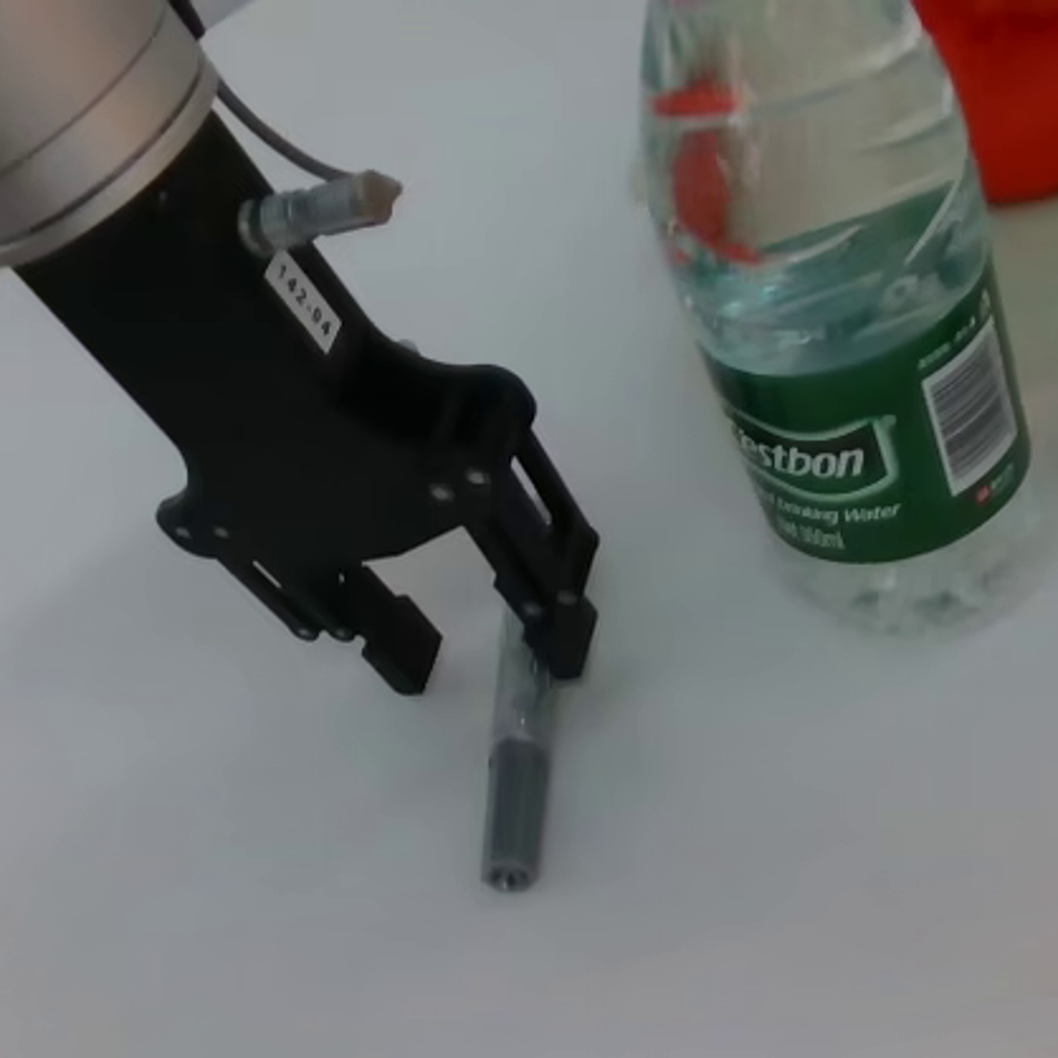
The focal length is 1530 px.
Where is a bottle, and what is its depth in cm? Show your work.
Location: (811, 175)
Opposite edges: (699, 340), (990, 262)
Span in the image = sqrt((990 - 699)^2 + (340 - 262)^2) = 301 px
Actual span ≈ 5.4 cm
Depth = focal length * actual span / span in the image = 1530 * 5.4 / 301 = 27.4 cm
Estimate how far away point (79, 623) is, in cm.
44.4
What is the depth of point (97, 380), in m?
0.535
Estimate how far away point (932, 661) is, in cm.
32.1
